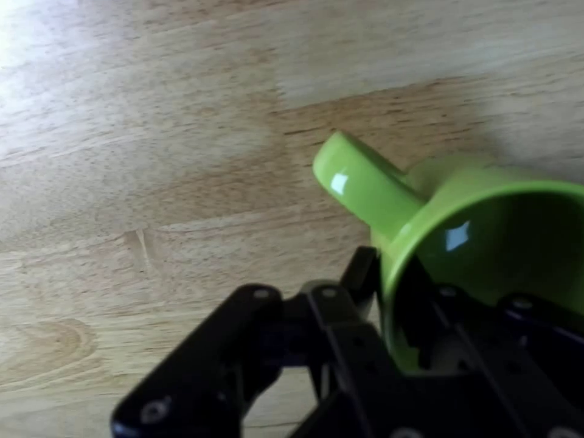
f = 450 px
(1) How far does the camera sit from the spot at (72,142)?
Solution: 0.256 meters
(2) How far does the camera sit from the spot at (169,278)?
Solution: 0.274 meters
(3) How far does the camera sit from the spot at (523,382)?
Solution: 0.083 meters
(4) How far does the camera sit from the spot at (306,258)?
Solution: 0.259 meters
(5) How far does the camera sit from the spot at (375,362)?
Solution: 0.090 meters
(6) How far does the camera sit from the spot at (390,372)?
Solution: 0.087 meters
